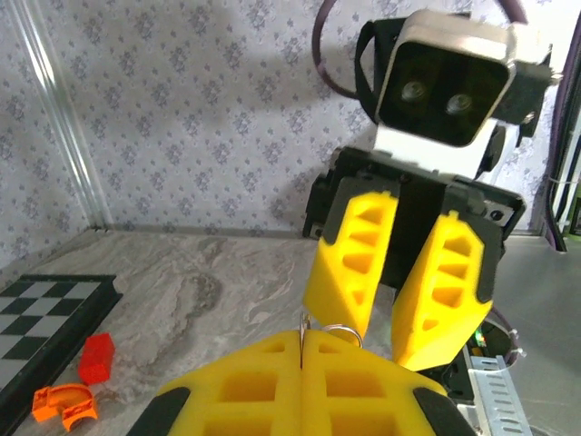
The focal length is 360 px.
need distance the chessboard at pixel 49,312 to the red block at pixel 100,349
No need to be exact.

About 12 cm.

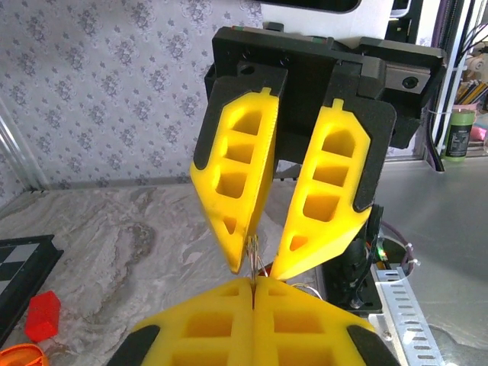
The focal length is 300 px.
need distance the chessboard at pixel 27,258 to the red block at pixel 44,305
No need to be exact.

About 11 cm.

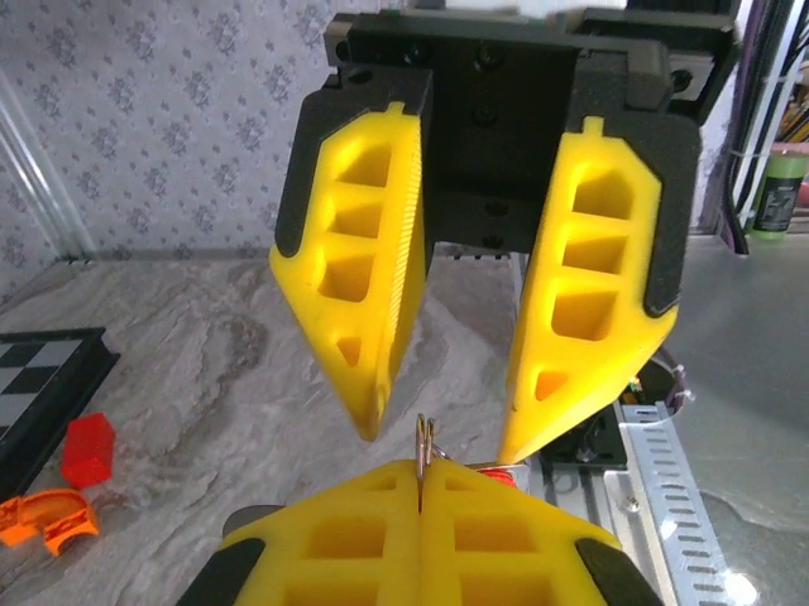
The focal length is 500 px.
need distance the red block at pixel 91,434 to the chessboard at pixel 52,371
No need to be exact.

About 11 cm.

